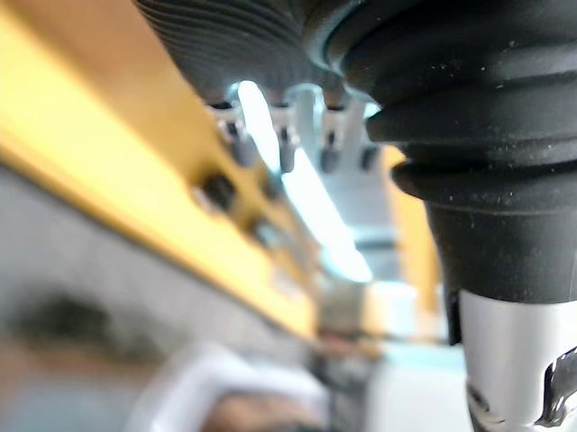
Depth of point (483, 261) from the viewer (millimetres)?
About 64 mm from the camera.
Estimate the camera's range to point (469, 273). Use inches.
That's 2.6 in.
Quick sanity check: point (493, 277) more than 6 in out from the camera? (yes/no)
No
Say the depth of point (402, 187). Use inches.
The camera is 3.0 in from point (402, 187).
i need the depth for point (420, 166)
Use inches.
It's about 2.6 in away.
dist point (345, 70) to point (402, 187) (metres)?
Roughly 0.035 m.
